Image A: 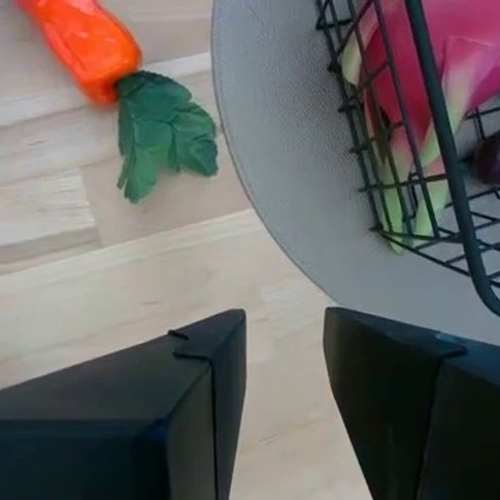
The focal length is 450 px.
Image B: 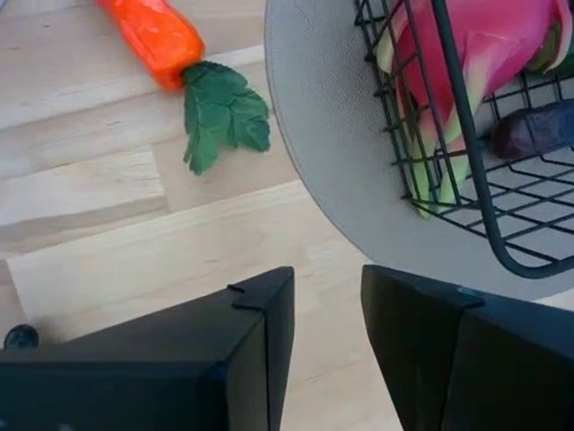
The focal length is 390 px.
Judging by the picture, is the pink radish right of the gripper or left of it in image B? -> right
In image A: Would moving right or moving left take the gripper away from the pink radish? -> left
